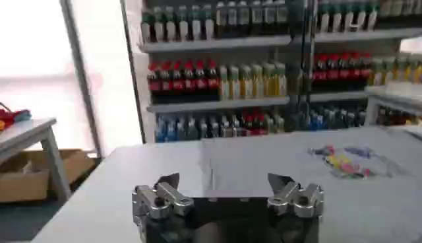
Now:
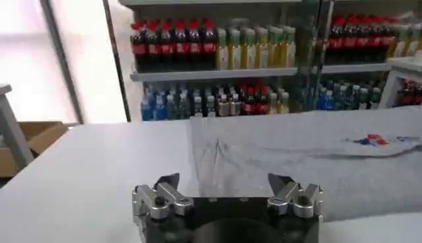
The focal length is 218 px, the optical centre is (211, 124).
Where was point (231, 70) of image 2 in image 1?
[232, 101]
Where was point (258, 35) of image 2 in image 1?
[253, 71]
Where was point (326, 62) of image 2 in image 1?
[313, 92]
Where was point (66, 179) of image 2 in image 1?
[121, 178]
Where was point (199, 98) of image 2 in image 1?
[205, 126]
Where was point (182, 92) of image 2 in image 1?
[191, 120]
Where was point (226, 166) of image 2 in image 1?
[223, 169]
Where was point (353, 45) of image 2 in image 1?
[336, 77]
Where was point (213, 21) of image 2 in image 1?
[216, 61]
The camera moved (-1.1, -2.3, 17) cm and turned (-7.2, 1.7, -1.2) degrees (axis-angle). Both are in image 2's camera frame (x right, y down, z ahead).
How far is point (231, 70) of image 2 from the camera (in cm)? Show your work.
In image 1: (232, 101)
Lens distortion: small
With the camera's turn undone = (232, 101) rotated by (7.2, -1.7, 1.2) degrees = (227, 73)
Disparity in x = 227 - 231 = -4 px, too small to triangulate
Estimated depth: about 114.2 cm
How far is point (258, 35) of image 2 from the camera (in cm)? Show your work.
In image 1: (253, 71)
Lens distortion: small
With the camera's turn undone = (253, 71) rotated by (7.2, -1.7, 1.2) degrees = (249, 42)
Disparity in x = 249 - 258 = -9 px, too small to triangulate
Estimated depth: about 113.2 cm
